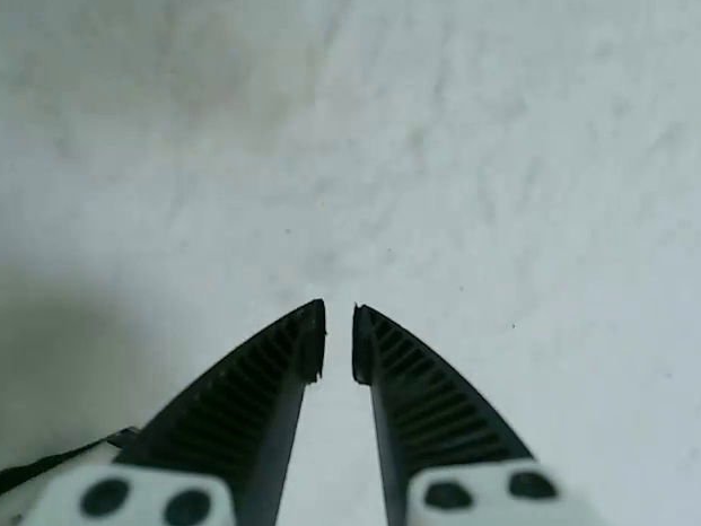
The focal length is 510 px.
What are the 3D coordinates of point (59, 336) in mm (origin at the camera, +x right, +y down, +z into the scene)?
(-111, 28, 198)

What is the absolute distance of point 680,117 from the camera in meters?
0.222

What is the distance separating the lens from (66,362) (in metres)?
0.199

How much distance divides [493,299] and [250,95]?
0.427 feet

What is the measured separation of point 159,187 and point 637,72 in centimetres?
20.3

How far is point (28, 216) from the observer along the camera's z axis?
0.622 ft

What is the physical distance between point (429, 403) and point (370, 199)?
121mm

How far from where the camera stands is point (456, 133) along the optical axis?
0.207 metres

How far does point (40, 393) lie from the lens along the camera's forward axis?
200 mm

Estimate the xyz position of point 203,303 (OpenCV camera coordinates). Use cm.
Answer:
(-5.8, 1.6, 20.3)

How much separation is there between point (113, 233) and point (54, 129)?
42 millimetres

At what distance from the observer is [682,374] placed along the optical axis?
0.240 metres

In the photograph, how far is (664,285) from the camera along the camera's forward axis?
23.0cm

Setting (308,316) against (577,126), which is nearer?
(308,316)

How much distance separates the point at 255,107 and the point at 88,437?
14.5 centimetres

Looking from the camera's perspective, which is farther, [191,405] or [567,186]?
[567,186]

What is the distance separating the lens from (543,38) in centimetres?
20.7

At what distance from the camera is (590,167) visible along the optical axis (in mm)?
217

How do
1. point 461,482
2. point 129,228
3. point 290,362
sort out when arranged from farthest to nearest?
1. point 129,228
2. point 290,362
3. point 461,482

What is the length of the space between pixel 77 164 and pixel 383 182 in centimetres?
11.4

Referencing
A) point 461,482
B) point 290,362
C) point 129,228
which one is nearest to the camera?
point 461,482

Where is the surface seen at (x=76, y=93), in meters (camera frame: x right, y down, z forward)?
(-0.099, -0.061, 0.187)

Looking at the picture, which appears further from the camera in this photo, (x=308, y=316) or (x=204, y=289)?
(x=204, y=289)
